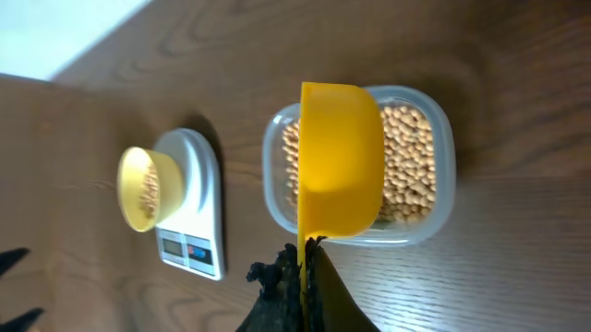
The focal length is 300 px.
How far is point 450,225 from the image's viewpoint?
0.257 m

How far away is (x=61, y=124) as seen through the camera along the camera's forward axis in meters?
0.872

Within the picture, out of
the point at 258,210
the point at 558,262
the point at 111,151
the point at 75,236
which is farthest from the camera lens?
the point at 75,236

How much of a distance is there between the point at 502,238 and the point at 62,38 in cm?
91.4

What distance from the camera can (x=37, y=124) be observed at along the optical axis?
3.089 ft

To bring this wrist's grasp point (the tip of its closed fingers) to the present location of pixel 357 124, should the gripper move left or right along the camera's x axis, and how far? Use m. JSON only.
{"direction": "right", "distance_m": 0.023}

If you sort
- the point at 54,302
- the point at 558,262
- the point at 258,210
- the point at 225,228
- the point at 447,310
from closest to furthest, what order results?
the point at 558,262 < the point at 447,310 < the point at 258,210 < the point at 225,228 < the point at 54,302

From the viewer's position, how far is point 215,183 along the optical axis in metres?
0.421

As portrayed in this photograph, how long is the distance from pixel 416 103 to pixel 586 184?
0.130 meters

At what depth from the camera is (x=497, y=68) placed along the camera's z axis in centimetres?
23.4

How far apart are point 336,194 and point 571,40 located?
23.2 centimetres

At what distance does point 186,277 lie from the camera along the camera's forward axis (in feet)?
1.630

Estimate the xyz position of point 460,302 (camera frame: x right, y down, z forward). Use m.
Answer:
(0.143, 0.117, 0.253)

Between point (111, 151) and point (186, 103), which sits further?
point (111, 151)

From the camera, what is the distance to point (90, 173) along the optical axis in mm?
739

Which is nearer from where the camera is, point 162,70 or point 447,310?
point 447,310

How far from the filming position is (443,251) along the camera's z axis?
0.260 metres

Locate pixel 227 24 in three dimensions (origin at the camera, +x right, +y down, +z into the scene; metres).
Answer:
(-0.092, -0.198, 0.422)

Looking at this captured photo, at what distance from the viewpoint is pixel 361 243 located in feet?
0.736

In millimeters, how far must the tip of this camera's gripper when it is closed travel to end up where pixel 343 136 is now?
48

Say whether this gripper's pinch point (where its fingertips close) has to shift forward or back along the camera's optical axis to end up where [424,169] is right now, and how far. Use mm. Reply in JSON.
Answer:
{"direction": "forward", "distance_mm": 125}

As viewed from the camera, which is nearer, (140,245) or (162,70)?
(162,70)

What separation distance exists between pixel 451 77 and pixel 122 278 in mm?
717

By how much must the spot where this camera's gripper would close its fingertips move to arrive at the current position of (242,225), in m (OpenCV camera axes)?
(-0.069, 0.049, 0.317)

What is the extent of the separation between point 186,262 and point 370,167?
43.9 cm

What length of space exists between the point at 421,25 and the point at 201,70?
321 millimetres

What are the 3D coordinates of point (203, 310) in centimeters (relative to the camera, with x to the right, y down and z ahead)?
(-14.1, 23.1, 47.1)
